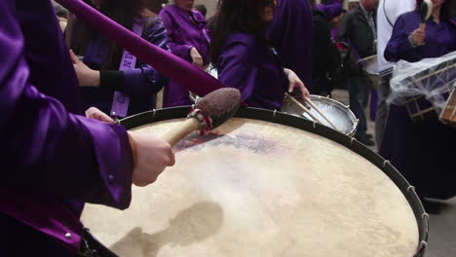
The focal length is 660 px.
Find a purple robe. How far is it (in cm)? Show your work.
Pixel: (181, 46)
Opposite edges: (177, 105), (186, 11)
Size in the image = √((186 - 177)² + (105 - 11)²) = 94 px
Physical size ≈ 57.5 cm
Distance = focal length × physical size / size in the image = 660 × 57.5 / 94 = 403.7 cm
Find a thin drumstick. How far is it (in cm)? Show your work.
Pixel: (303, 108)
Opposite edges: (285, 92), (323, 123)
Size in the image = √((323 - 285)² + (123 - 92)²) = 49 px
Physical size ≈ 20.8 cm
Distance = focal length × physical size / size in the image = 660 × 20.8 / 49 = 280.2 cm
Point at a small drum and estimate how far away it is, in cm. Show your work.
Pixel: (328, 111)
Opposite edges: (284, 101), (358, 122)
Size in the image = √((358 - 284)² + (122 - 101)²) = 77 px
Physical size ≈ 34.5 cm
Distance = focal length × physical size / size in the image = 660 × 34.5 / 77 = 295.7 cm
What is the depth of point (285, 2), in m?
3.37
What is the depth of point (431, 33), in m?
3.64
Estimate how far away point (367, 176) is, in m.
2.05
